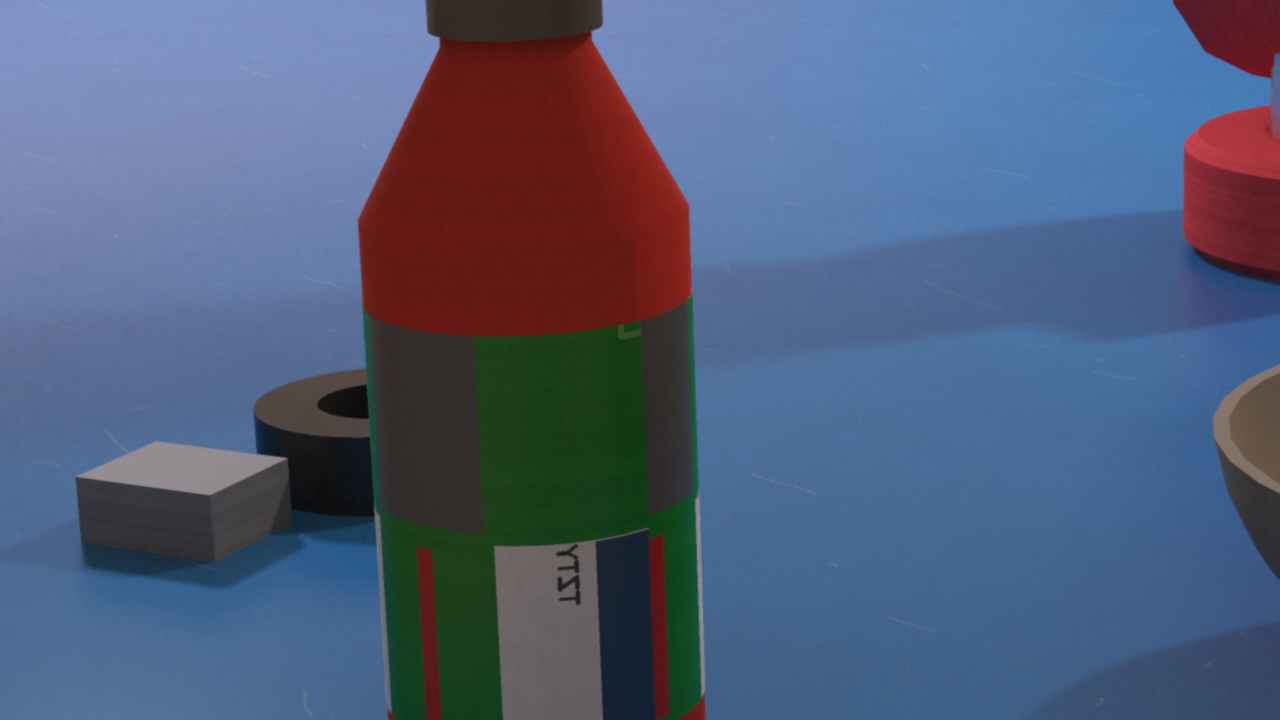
**Tell me how far into the scene the block at (184, 501) sits, measured from the camera. A rough figure will do. Tell me briefly.**
Somewhere near 68 centimetres.

**What's nearer the camera in this picture, point (818, 555) or point (893, 55)? Answer in a sentence.**
Pretty sure it's point (818, 555).

**Is the camera closer to point (679, 123) than to point (651, 695)? (yes/no)**
No

**What is the distance between point (679, 123) and point (442, 562), measured point to point? A rough figure will do. Answer in a sentence.**
It's about 66 centimetres.

**please estimate depth for point (442, 562)
A rough figure will do. Answer in a sentence.**
It's about 52 centimetres away.

